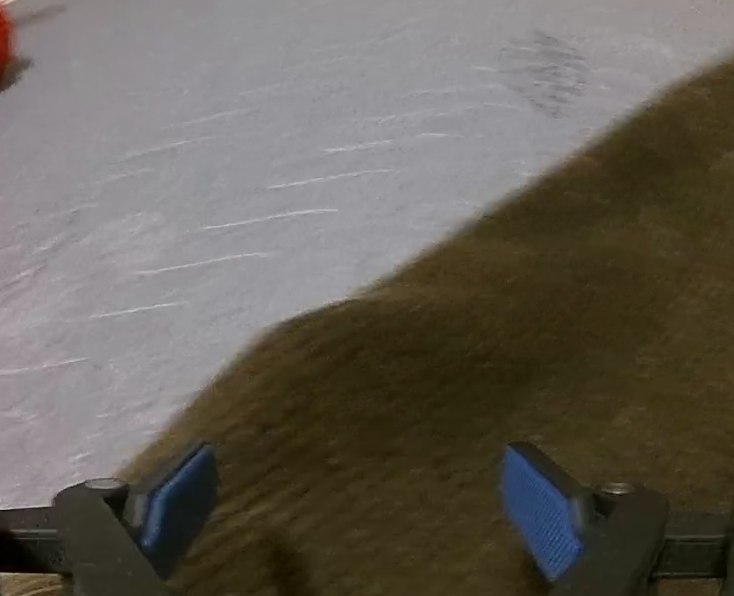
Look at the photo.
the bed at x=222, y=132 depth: 47.1 centimeters
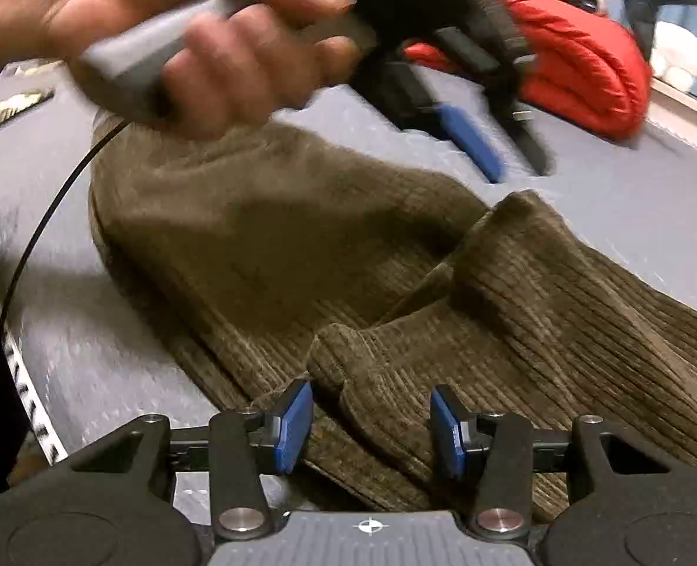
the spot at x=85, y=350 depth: 23.2 centimeters
